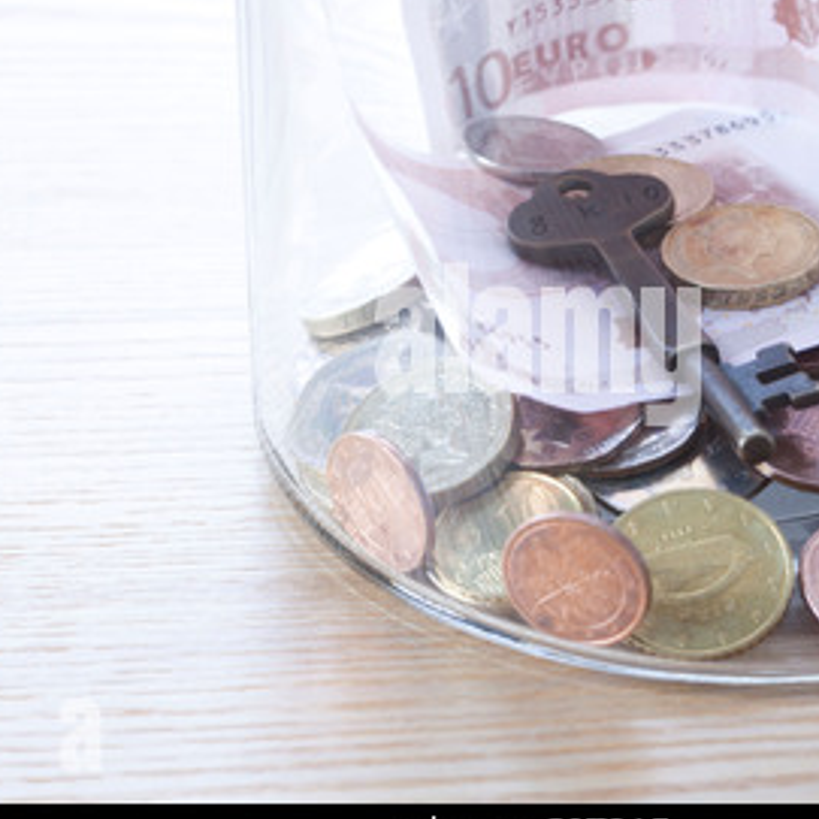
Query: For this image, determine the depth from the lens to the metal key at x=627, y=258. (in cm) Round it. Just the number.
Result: 41
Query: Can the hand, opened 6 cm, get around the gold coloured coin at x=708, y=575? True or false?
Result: True
